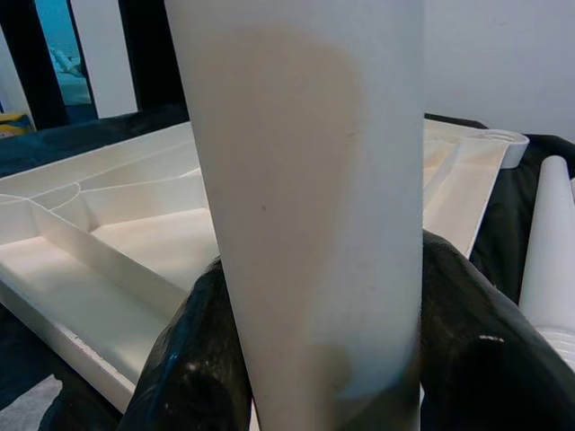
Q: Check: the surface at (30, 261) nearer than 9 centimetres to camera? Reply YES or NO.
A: NO
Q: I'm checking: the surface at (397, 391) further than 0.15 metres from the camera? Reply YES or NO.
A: NO
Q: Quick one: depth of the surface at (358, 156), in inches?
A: 2.1 inches from the camera.
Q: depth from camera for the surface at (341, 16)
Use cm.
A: Roughly 5.0 centimetres.
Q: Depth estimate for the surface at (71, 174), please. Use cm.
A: Looks like 29.5 centimetres.
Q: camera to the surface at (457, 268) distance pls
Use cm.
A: Somewhere near 6.6 centimetres.
